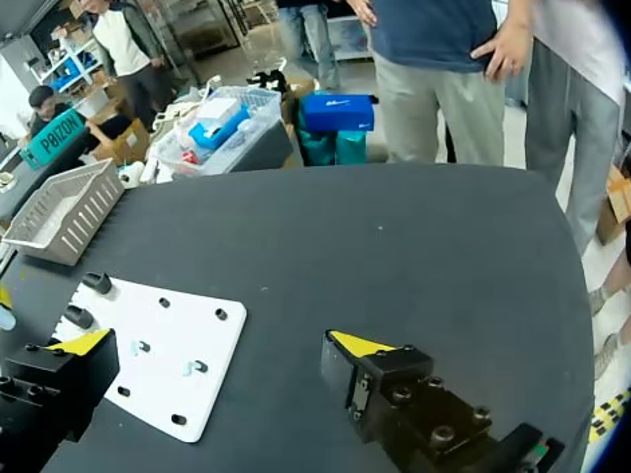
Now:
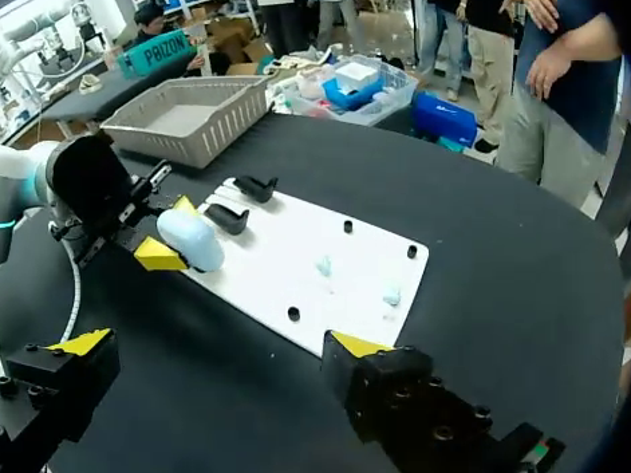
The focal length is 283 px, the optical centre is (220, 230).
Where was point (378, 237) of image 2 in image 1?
[189, 307]
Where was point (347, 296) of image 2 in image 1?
[163, 369]
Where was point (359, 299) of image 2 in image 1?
[173, 370]
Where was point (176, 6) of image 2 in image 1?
[76, 75]
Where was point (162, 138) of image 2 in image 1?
[34, 249]
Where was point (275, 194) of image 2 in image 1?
[114, 282]
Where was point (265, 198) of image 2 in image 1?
[107, 289]
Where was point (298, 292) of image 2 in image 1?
[127, 371]
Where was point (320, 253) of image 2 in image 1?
[142, 333]
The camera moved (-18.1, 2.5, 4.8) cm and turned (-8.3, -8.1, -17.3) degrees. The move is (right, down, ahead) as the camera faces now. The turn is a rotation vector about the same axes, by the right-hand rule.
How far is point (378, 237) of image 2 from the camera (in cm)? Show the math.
In image 1: (189, 307)
Lens distortion: too large to triangulate
Estimated depth ~ 28.1 cm
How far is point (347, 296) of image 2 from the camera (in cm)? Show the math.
In image 1: (163, 369)
Lens distortion: too large to triangulate
Estimated depth ~ 25.2 cm
